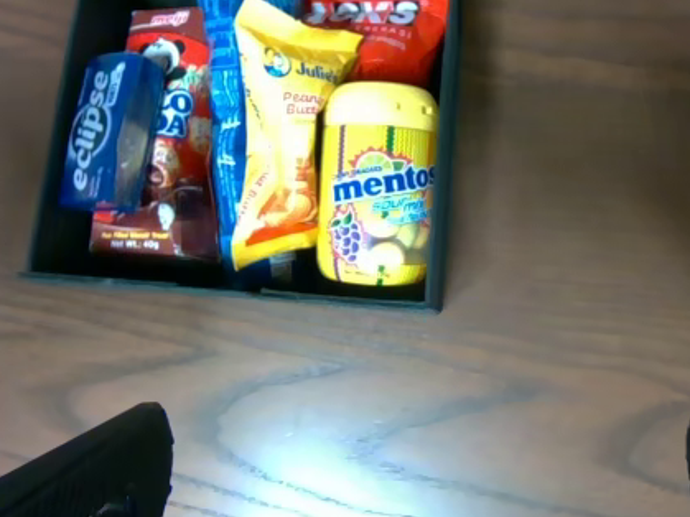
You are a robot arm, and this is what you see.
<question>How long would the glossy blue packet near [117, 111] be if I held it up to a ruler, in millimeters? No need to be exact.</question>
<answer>~79 millimetres</answer>
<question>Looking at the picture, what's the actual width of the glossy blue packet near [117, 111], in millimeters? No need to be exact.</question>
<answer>~39 millimetres</answer>
